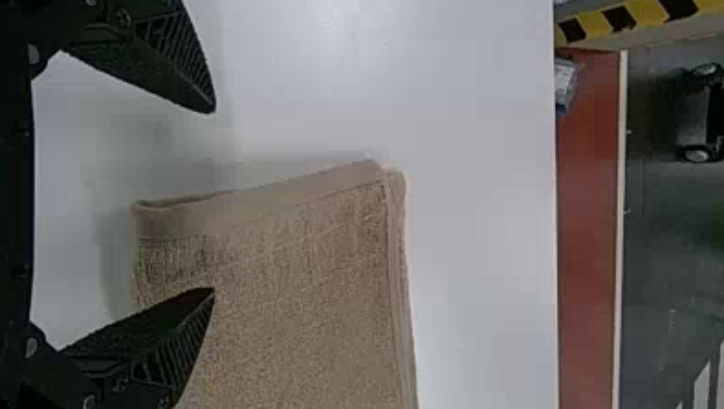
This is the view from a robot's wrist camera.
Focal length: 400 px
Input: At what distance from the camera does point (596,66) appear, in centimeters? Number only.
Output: 222.5
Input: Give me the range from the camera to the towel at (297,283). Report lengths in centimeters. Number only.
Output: 24.1
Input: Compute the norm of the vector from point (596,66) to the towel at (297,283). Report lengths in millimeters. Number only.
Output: 2556
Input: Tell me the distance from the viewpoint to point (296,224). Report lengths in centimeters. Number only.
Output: 23.7
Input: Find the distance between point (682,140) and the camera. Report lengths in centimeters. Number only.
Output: 325.7
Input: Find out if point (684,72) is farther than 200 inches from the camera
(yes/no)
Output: no
